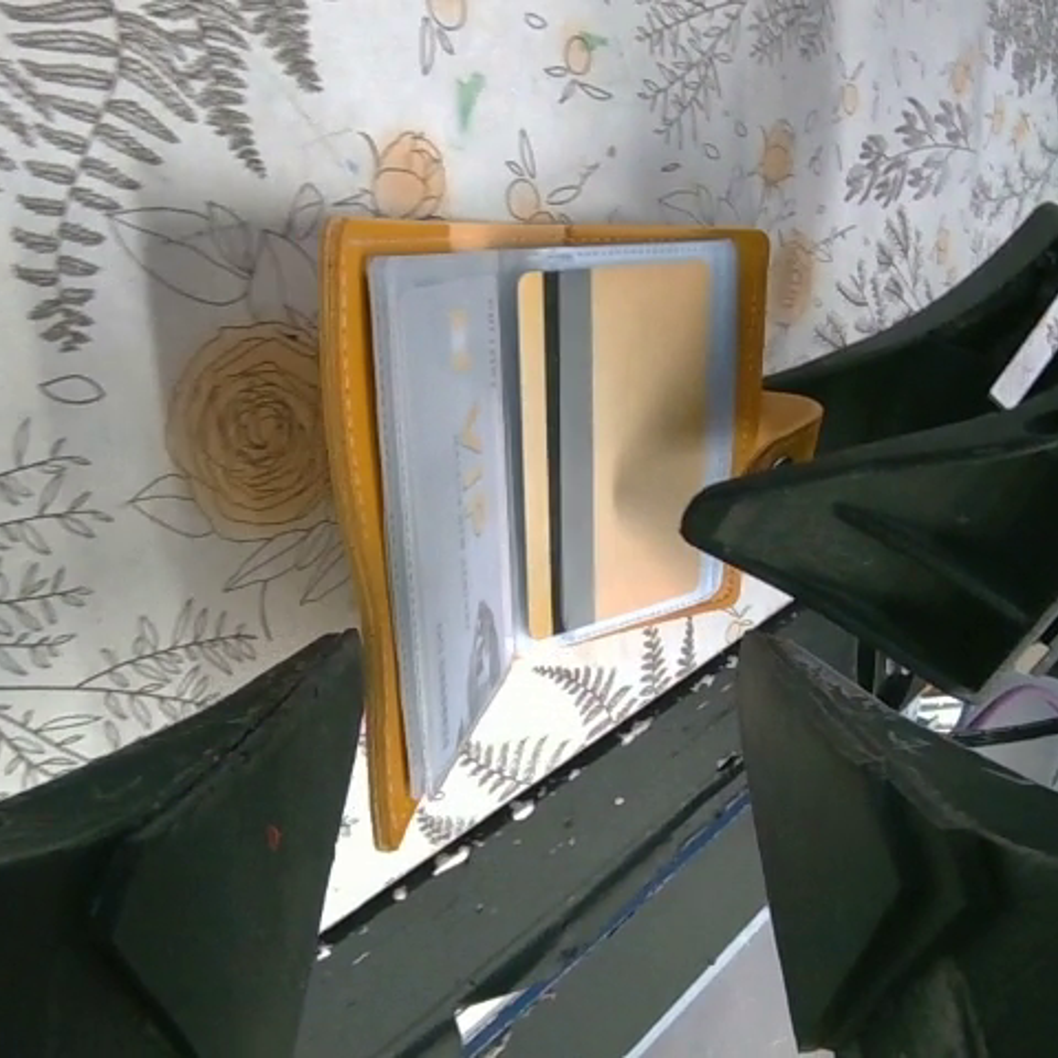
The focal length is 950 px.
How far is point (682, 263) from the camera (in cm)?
22.1
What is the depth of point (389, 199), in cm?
18.5
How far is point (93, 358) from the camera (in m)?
0.151
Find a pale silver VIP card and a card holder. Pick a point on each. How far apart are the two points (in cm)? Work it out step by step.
Pale silver VIP card: pixel (437, 314), depth ≈ 16.1 cm
Card holder: pixel (774, 417), depth ≈ 25.8 cm
Gap across the image ≈ 7.8 cm
Depth gap = 25.8 - 16.1 = 9.7 cm
Distance = sqrt(gap across the image^2 + depth gap^2) = sqrt(7.8^2 + 9.7^2) = 12.4 cm
